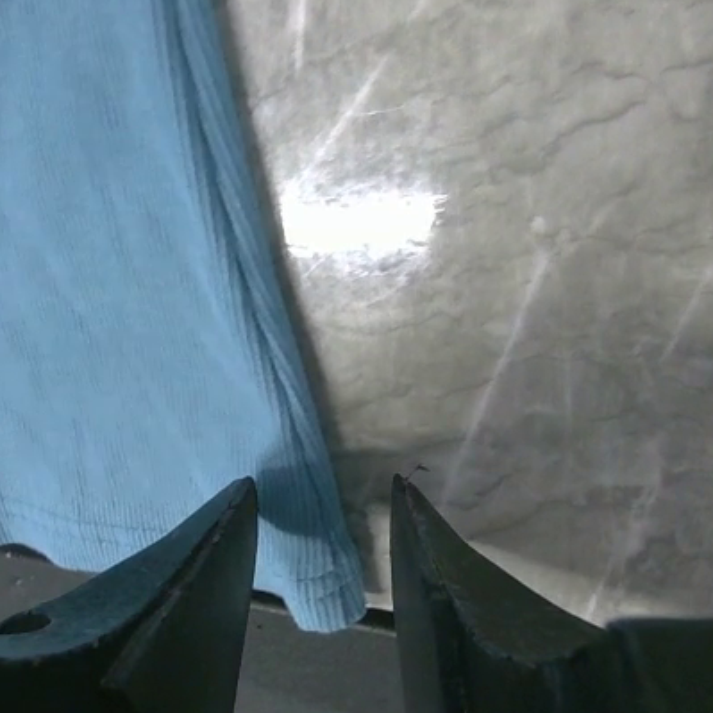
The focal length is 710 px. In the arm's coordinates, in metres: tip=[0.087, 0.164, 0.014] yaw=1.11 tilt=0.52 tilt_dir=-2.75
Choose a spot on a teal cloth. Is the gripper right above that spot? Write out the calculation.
Teal cloth: pixel (29, 342)
Going straight down, the gripper lands at: (327, 490)
Offset right in the image ≈ -0.081 m
Offset up in the image ≈ 0.019 m
Image right, in the arm's axes = (cos(yaw), sin(yaw)) = (cos(1.11), sin(1.11)) = (0.445, 0.896)
Image up, in the arm's axes = (-sin(yaw), cos(yaw)) = (-0.896, 0.445)
Move = offset right · image right + offset up · image up = -0.081 · (0.445, 0.896) + 0.019 · (-0.896, 0.445) = (-0.053, -0.064) m
Goal = tip + move = (0.087, 0.164) + (-0.053, -0.064) = (0.034, 0.100) m
Length of the move = √((-0.053)² + (-0.064)²) = 0.083 m
Lined up (within 0.02 m)? 0.083 ≥ 0.02, so no
